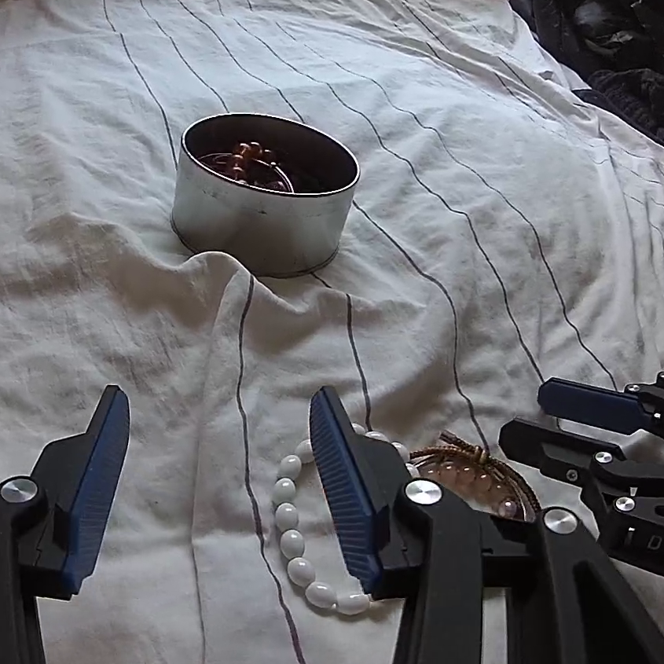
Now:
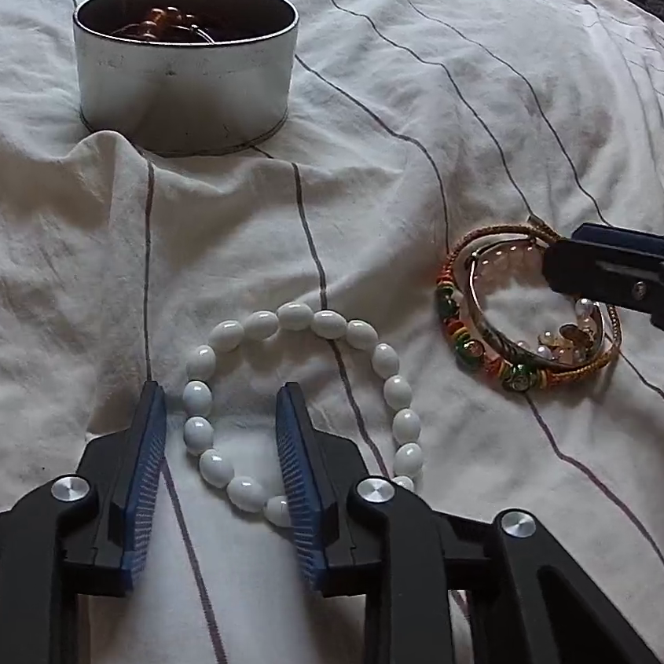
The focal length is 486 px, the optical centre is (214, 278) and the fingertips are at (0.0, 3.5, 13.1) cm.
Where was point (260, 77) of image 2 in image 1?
[327, 221]
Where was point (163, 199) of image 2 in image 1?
[256, 309]
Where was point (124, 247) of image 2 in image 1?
[225, 340]
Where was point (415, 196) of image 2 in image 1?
[435, 327]
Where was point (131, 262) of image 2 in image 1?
[231, 355]
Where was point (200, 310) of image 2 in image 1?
[275, 393]
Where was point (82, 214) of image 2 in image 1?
[189, 314]
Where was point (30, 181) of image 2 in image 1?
[150, 283]
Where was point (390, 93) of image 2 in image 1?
[422, 238]
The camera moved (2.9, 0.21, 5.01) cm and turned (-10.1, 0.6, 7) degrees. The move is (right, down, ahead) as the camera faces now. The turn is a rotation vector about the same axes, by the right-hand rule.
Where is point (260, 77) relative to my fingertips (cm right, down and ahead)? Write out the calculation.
Same point in image 1: (327, 221)
Lens distortion: noticeable, but triangulation still works here
Corrected for the turn = (327, 221) rotated by (10.1, -0.6, -7) degrees = (313, 118)
Shift in x = 313 - 260 = 53 px
Pixels from centre = 313 - 214 = 99 px
Depth = (focal length * move right - pixels from centre * move ahead) / shift = (486 * 2.9 - 99 * 5.01) / 53 = (1409.4 - 495.99) / 53 = 913.41 / 53 = 17.2 cm
Right of the camera ~ 1.7 cm
Down from the camera ~ -7.6 cm
Offset = (right, down, depth) - fingertips = (1.7, -7.6, 17.2) - (0.0, 3.5, 13.1) = (1.7, -11.1, 4.1) cm
Between the fingers? no
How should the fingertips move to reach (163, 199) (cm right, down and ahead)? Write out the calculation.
Same point in image 1: (256, 309)
Lens distortion: small
Corrected for the turn = (256, 309) rotated by (10.1, -0.6, -7) degrees = (249, 218)
Shift in x = 249 - 163 = 86 px
Pixels from centre = 249 - 214 = 35 px
Depth = (focal length * move right - pixels from centre * move ahead) / shift = (486 * 2.9 - 35 * 5.01) / 86 = (1409.4 - 175.35) / 86 = 1234.05 / 86 = 14.3 cm
Right of the camera = (x - centre x) * depth / focal length = (163 - 214) * 14.3 / 486 = -1.5 cm
Down from the camera = (y - centre y) * depth / focal length = (199 - 278) * 14.3 / 486 = -2.3 cm
Offset = (right, down, depth) - fingertips = (-1.5, -2.3, 14.3) - (0.0, 3.5, 13.1) = (-1.5, -5.8, 1.2) cm
Between the fingers? no
